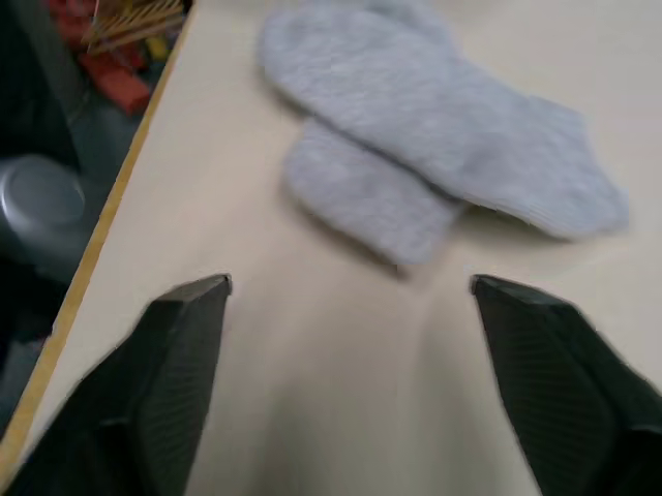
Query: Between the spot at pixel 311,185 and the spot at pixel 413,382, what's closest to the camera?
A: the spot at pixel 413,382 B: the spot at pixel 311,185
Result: A
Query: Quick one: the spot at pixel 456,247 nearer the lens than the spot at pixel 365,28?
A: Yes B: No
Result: A
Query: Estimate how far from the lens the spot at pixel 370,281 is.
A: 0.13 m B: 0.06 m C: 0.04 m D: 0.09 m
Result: A
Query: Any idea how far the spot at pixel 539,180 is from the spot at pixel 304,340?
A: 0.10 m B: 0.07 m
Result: A
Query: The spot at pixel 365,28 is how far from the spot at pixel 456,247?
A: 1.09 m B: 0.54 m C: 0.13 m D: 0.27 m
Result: C
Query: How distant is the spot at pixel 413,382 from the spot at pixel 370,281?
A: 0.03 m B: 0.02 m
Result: A
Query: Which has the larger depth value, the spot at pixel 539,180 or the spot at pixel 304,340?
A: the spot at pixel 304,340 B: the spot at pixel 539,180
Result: B
